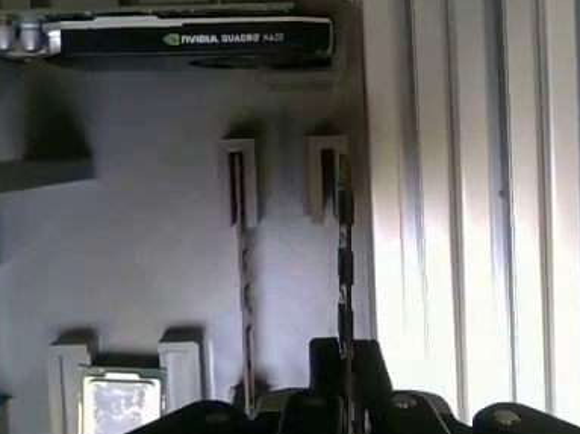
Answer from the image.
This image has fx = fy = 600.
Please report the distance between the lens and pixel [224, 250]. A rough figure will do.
Pixel [224, 250] sits about 26 centimetres away.
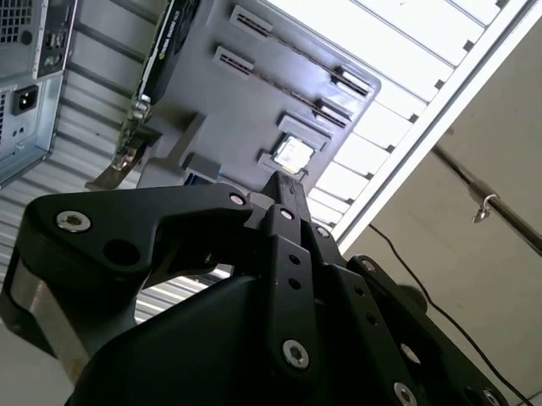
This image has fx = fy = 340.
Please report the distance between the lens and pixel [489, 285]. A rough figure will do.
Pixel [489, 285] sits about 160 centimetres away.
